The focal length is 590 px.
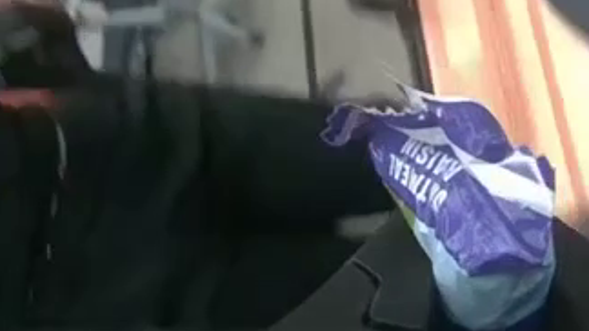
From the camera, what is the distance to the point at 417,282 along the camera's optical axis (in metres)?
0.069

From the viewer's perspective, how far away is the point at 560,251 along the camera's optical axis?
0.242 feet

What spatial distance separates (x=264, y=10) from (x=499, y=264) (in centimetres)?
291.6

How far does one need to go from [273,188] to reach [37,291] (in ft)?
0.852

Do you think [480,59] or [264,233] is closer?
[480,59]

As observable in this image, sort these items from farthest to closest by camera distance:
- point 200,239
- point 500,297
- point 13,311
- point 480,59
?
1. point 200,239
2. point 13,311
3. point 480,59
4. point 500,297

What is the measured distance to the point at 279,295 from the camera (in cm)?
71.2

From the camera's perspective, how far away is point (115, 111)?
0.693 metres

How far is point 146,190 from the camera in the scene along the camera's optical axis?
2.248 feet

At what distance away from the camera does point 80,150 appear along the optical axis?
2.187 ft

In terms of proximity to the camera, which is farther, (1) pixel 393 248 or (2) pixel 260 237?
(2) pixel 260 237

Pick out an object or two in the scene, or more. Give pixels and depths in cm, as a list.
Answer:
- blue granola bar (468,204): 6.8 cm

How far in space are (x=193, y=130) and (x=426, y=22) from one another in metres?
0.369

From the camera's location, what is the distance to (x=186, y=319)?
26.73 inches

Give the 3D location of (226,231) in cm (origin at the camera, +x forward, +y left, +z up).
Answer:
(72.6, 7.4, -7.6)

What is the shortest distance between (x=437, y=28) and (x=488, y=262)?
38.6 centimetres

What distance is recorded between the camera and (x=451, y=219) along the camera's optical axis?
6.9 cm

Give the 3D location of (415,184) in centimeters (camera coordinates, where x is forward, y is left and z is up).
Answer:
(8.1, -1.7, -0.3)
